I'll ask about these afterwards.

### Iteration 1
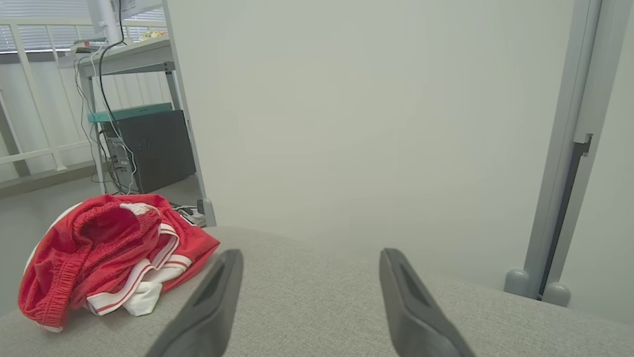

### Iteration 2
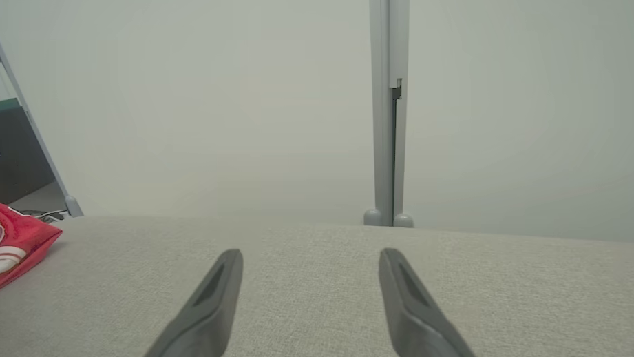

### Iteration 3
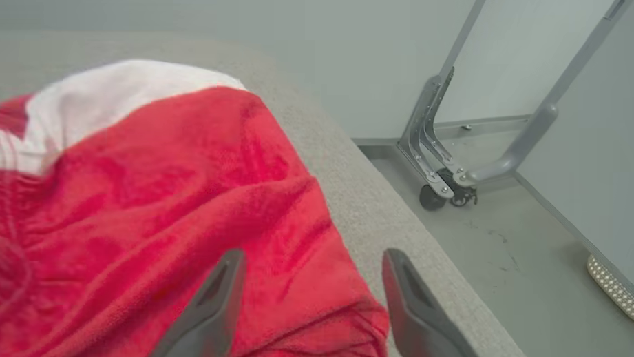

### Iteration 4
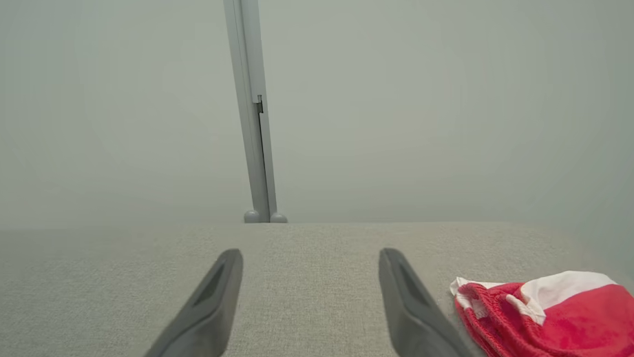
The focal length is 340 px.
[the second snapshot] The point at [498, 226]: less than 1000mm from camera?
Yes
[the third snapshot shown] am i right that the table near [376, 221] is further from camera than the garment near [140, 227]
Yes
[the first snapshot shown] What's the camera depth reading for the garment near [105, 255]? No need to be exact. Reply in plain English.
The distance between the lens and the garment near [105, 255] is 373mm.
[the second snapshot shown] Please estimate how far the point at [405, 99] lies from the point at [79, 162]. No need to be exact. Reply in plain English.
The direct distance between the point at [405, 99] and the point at [79, 162] works out to 933mm.
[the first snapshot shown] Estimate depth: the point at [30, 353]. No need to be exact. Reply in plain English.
The camera is separated from the point at [30, 353] by 326mm.
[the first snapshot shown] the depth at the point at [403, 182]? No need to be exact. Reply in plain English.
Along the camera's viewing axis, the point at [403, 182] is 748mm out.
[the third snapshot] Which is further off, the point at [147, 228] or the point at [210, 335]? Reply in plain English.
Of the point at [147, 228] and the point at [210, 335], the one sitting further away is the point at [147, 228].
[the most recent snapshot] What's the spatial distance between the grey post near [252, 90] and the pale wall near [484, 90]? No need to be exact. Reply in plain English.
distance from the grey post near [252, 90] to the pale wall near [484, 90] is roughly 448mm
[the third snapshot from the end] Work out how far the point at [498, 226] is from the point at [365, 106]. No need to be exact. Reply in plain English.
Straight-line distance, the point at [498, 226] to the point at [365, 106]: 343mm.
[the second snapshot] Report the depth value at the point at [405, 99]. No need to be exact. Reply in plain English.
The distance between the lens and the point at [405, 99] is 637mm.
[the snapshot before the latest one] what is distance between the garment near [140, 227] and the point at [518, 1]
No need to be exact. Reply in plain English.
The estimated distance from the point at [518, 1] to the garment near [140, 227] is 932mm.
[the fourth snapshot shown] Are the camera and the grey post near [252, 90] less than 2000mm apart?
Yes
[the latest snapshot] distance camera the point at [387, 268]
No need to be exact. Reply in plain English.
The camera sees the point at [387, 268] at a depth of 98mm.
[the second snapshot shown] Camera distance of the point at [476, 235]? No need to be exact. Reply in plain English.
Looking through the camera, the point at [476, 235] is about 408mm away.
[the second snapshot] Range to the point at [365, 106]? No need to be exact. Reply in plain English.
The distance from the camera to the point at [365, 106] comes out to 676mm.
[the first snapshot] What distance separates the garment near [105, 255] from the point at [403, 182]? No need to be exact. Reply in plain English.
As the crow flies, the garment near [105, 255] to the point at [403, 182] is 574mm.
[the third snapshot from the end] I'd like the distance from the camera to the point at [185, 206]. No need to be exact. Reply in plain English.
The distance from the camera to the point at [185, 206] comes out to 922mm.
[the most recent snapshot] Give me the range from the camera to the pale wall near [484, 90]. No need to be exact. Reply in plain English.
Measured from the camera, the pale wall near [484, 90] is 678mm away.
